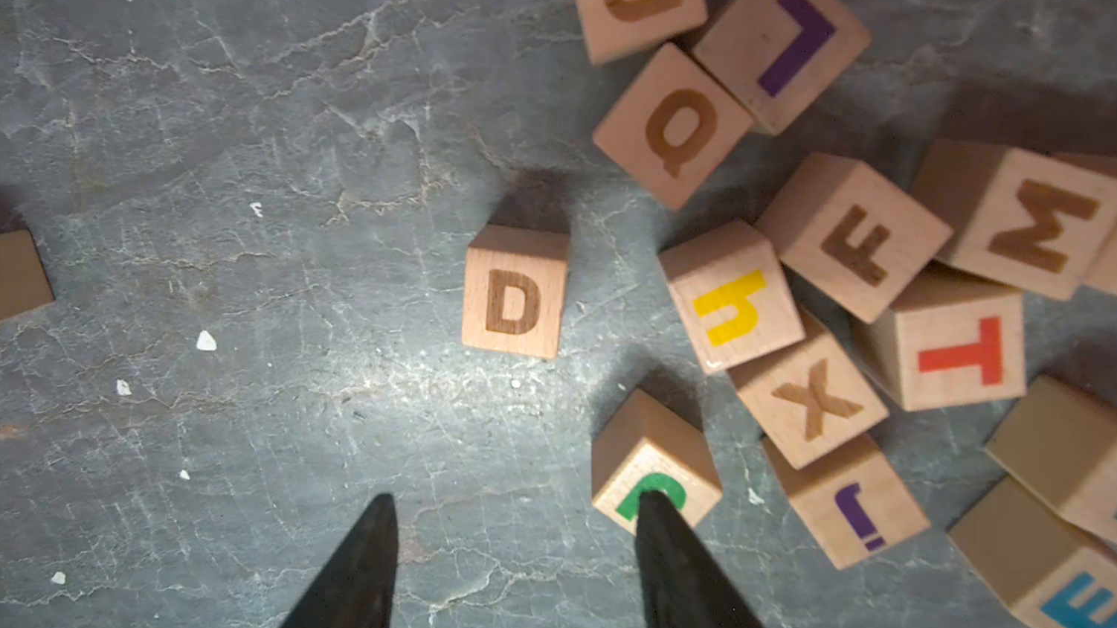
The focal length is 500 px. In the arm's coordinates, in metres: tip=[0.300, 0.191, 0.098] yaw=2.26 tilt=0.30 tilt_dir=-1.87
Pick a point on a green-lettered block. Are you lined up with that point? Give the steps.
Green-lettered block: pixel (651, 464)
Going straight down, the gripper lands at: (557, 339)
Gap right in the picture ≈ 0.032 m
Gap up in the picture ≈ -0.024 m
Picture right, in the arm's axes = (cos(yaw), sin(yaw)) = (cos(2.26), sin(2.26)) = (-0.636, 0.772)
Picture up, in the arm's axes = (-sin(yaw), cos(yaw)) = (-0.772, -0.636)
Move = gap right · picture right + gap up · picture up = 0.032 · (-0.636, 0.772) + (-0.024) · (-0.772, -0.636) = (-0.002, 0.040) m
Target = tip + move = (0.300, 0.191) + (-0.002, 0.040) = (0.298, 0.231) m
Distance to move = √((-0.002)² + 0.040²) = 0.040 m
Lined up (within 0.02 m)? 0.040 ≥ 0.02, so no
